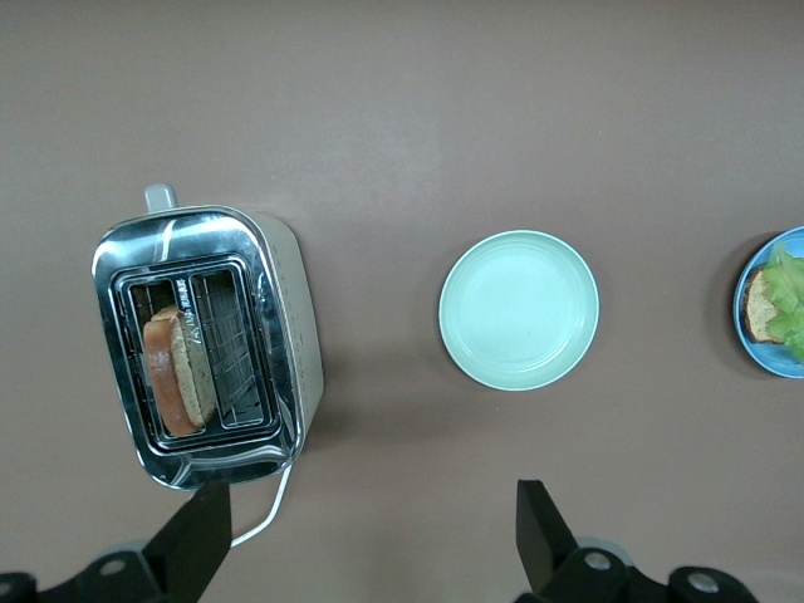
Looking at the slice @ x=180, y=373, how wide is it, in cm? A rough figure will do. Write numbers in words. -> five centimetres
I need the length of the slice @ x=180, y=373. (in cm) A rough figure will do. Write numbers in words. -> ten centimetres
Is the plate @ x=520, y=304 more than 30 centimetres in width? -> no
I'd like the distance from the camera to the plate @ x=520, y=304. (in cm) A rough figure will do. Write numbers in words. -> sixty-one centimetres
